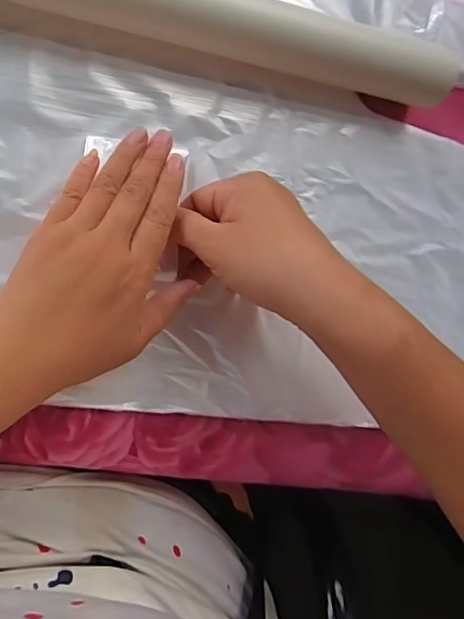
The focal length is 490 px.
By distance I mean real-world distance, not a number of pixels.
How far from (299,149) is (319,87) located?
0.04m

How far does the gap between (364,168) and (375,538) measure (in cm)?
34.2

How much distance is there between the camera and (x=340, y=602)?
483 millimetres

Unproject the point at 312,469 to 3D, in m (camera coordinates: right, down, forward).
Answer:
(0.047, 0.100, 0.373)

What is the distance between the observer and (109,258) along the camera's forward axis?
0.24 m

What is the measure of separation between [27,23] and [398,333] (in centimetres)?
26.3

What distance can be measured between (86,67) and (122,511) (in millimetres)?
284

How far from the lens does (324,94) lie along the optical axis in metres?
0.33

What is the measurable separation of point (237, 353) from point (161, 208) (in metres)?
0.11

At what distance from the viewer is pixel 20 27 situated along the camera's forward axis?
0.818 ft

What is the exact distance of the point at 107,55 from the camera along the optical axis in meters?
0.28

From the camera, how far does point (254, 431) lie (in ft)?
1.14

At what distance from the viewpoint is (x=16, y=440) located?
0.29 meters

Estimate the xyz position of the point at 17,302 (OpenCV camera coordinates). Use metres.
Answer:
(-0.105, -0.005, 0.224)

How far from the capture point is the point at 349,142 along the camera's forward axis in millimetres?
343

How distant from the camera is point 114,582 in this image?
0.959 ft

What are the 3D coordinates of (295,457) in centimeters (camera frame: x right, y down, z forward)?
(3.5, 9.1, 36.5)
